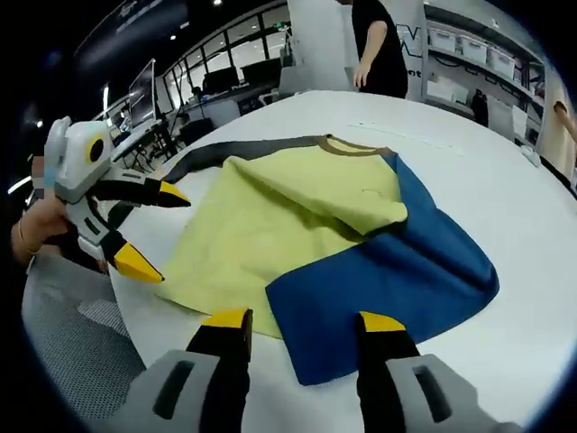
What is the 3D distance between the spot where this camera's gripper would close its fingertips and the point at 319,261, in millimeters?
39

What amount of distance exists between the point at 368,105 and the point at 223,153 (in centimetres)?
53.6

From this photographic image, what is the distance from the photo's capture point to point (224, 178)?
29.4 centimetres

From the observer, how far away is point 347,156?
0.289 metres

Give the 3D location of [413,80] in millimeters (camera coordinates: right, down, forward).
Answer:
(1391, -1772, 1491)

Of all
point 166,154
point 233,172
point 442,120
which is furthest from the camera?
point 166,154

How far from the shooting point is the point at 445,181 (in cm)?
22.9

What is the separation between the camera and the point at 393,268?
0.145 m

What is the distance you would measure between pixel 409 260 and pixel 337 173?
0.163 m

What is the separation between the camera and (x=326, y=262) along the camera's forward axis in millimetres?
156

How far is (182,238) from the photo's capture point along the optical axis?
216mm

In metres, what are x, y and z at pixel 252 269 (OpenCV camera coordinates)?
(-0.043, 0.040, 0.170)

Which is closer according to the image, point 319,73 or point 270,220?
point 270,220

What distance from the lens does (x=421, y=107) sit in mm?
572

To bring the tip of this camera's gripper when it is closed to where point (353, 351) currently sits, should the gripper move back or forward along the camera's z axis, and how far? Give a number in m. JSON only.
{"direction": "back", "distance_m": 0.025}

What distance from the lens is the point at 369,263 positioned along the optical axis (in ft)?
0.497

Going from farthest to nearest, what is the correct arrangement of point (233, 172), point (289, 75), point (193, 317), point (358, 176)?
point (289, 75)
point (233, 172)
point (358, 176)
point (193, 317)

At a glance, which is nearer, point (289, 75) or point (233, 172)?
point (233, 172)

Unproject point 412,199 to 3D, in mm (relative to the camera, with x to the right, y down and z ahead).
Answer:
(127, -29, 185)

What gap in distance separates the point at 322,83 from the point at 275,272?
8.177 feet

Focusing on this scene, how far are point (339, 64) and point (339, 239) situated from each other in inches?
95.88

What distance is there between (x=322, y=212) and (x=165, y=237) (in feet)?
0.731

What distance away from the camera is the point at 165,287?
0.552 feet

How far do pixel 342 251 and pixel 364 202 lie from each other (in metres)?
0.049

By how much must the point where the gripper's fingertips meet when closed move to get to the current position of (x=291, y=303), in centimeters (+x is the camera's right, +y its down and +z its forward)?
(-1.7, 0.4, 0.9)

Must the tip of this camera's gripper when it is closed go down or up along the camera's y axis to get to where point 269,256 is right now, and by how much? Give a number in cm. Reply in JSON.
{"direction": "up", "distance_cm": 2.7}

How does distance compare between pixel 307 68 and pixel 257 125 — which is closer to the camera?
pixel 257 125
